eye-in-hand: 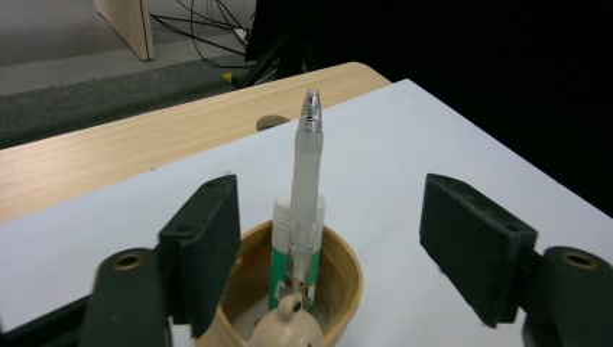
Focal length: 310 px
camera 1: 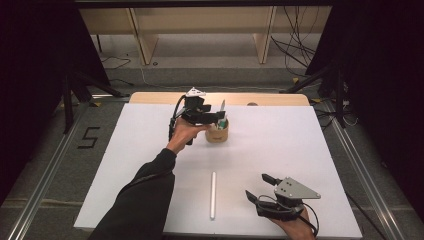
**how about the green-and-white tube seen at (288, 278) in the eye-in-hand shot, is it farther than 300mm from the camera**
nope

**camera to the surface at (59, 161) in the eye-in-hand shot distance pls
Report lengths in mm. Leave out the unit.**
281

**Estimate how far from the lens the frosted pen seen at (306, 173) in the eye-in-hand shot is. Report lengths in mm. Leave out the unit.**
130

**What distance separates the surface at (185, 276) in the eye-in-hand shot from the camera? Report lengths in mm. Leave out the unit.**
71

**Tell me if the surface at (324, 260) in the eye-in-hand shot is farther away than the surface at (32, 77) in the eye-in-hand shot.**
nope

